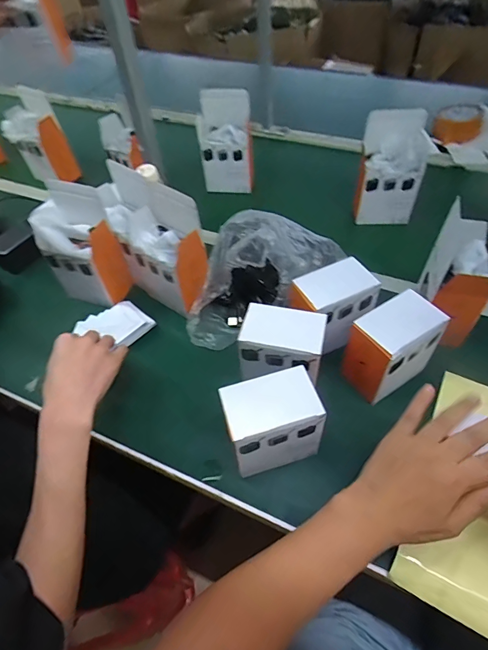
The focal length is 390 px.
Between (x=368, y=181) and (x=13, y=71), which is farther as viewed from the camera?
(x=13, y=71)

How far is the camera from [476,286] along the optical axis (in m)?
0.463

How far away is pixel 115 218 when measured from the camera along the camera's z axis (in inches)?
22.82

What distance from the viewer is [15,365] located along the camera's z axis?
580 millimetres

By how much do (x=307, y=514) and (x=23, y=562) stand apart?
0.291 metres

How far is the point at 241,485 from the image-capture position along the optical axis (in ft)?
1.499

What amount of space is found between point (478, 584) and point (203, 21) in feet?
8.290

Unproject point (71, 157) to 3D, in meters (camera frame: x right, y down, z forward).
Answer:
(-0.393, -0.380, 0.878)

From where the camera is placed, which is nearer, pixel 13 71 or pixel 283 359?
pixel 283 359

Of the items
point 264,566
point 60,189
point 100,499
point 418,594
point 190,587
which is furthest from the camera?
point 190,587

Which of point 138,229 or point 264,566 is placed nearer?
point 264,566

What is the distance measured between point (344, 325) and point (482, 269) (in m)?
0.183

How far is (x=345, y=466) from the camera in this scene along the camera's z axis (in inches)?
18.13

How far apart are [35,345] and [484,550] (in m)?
0.645

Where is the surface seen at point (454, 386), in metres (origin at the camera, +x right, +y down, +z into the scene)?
(0.288, 0.084, 0.528)

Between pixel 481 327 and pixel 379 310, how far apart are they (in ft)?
0.752

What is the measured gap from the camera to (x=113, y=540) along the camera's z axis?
2.185 feet

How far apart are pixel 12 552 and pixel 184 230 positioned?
17.05 inches

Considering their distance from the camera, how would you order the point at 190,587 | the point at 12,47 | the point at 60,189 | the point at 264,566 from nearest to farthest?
the point at 264,566, the point at 60,189, the point at 190,587, the point at 12,47

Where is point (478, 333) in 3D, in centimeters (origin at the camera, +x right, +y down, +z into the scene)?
(36.5, 1.4, 60.1)

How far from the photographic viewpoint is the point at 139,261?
593 millimetres

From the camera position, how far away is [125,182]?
591 mm

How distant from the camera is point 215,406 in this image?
53.0cm
